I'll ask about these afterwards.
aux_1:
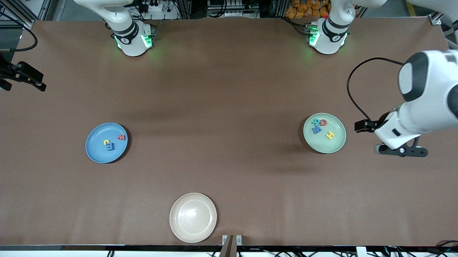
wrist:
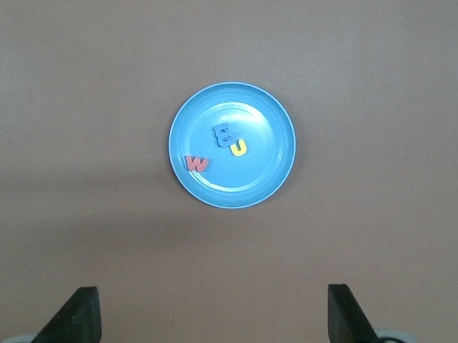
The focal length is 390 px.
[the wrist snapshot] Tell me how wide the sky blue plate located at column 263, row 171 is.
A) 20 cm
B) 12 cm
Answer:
A
